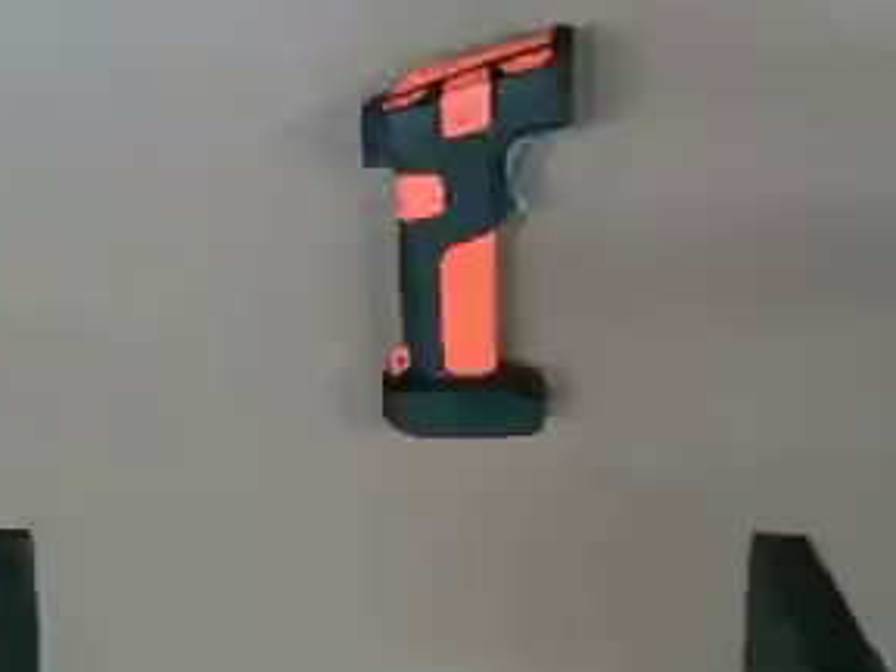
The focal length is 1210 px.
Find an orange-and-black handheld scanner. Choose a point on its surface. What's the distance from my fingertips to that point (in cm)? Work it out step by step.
Where the fingertips would meet: at (399, 552), depth ≈ 15.6 cm
Orange-and-black handheld scanner: at (446, 126), depth ≈ 54.3 cm
Forward = object depth - fingertip depth = 54.3 - 15.6 = 38.7 cm
Right of the fingertips ≈ 0.1 cm
Down from the fingertips ≈ -6.6 cm
Total distance = √(forward² + right² + down²) = √(38.7² + 0.1² + (-6.6)²) = 39.3 cm
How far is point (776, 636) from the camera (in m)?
0.12
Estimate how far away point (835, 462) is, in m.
0.60
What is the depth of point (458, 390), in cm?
57.0
